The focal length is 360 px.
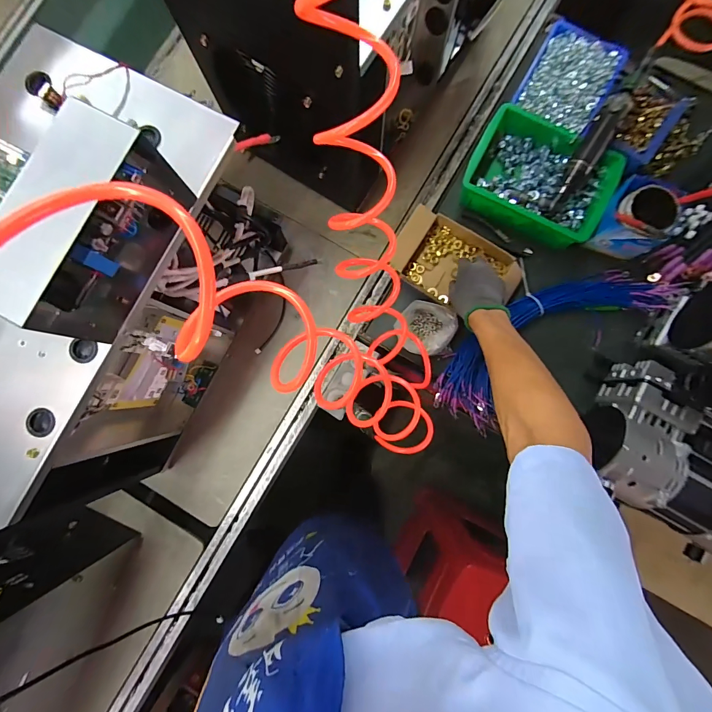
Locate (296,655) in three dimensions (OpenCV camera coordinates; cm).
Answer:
(-5.5, 27.8, 33.0)

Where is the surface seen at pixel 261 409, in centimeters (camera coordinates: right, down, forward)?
(-18.7, 10.4, 69.9)

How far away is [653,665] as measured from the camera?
16.4 centimetres

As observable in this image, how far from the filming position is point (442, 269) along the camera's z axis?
68.6cm

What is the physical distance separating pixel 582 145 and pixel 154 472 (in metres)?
0.955

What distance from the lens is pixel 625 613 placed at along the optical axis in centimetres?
18.5

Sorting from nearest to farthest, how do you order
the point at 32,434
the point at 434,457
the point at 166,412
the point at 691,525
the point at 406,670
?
the point at 406,670
the point at 32,434
the point at 691,525
the point at 166,412
the point at 434,457

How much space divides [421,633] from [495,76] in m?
0.957

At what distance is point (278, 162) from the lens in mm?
670

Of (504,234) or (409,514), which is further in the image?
(409,514)

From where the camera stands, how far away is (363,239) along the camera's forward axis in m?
0.710

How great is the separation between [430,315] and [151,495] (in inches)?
24.83

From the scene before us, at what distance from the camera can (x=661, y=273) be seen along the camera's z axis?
66.2 centimetres

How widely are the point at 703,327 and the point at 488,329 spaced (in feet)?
1.010

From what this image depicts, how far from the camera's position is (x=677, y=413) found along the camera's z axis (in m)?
0.547

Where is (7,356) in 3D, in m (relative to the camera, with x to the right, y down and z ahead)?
(-0.374, 0.000, 0.381)

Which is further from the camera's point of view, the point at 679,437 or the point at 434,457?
the point at 434,457

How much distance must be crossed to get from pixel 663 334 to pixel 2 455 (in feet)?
3.040

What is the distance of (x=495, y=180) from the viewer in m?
0.686

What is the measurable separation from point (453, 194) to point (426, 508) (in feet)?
3.793

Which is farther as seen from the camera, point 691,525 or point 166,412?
point 166,412

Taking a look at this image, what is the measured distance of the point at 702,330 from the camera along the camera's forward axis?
0.508 meters

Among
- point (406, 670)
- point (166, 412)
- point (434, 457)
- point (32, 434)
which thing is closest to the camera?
point (406, 670)
